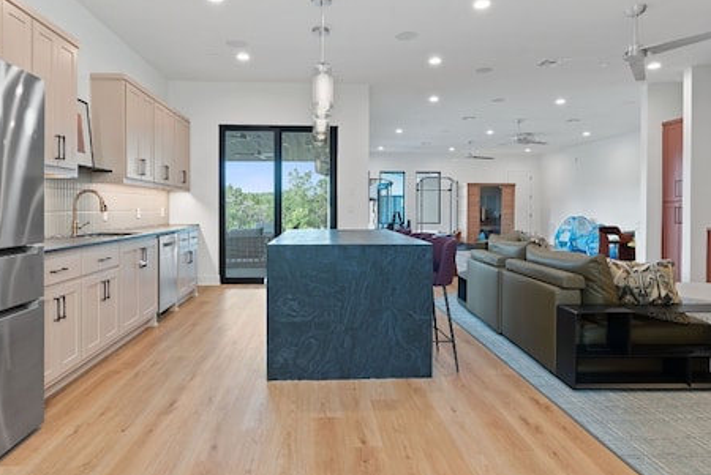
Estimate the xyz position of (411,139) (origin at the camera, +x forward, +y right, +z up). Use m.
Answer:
(12.42, 1.45, 2.57)

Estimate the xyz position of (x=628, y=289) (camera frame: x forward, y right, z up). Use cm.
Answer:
(334, 186, -35)

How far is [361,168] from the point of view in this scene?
281 inches

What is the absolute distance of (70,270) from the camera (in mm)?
2976

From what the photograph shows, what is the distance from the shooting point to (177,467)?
2166 mm

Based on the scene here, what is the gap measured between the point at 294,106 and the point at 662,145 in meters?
5.51

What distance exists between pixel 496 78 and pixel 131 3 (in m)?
4.78

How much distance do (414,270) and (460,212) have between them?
12291mm

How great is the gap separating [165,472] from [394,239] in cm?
223

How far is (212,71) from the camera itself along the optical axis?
646 cm

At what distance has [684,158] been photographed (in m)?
6.40

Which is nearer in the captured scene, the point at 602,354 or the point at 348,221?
the point at 602,354

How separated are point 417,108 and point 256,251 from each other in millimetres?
3986

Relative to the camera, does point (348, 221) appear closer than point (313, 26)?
No

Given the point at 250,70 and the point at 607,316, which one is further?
the point at 250,70

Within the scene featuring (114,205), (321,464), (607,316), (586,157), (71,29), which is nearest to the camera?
(321,464)

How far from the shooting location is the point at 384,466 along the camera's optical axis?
7.20 feet

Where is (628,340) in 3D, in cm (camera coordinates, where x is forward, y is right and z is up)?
(308, 171, -64)

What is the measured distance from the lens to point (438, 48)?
215 inches

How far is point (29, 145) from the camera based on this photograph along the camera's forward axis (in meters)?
2.28

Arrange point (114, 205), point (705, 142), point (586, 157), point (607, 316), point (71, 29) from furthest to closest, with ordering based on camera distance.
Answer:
point (586, 157) → point (705, 142) → point (114, 205) → point (71, 29) → point (607, 316)

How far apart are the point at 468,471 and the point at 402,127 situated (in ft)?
30.2

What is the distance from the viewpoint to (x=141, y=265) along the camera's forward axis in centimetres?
428
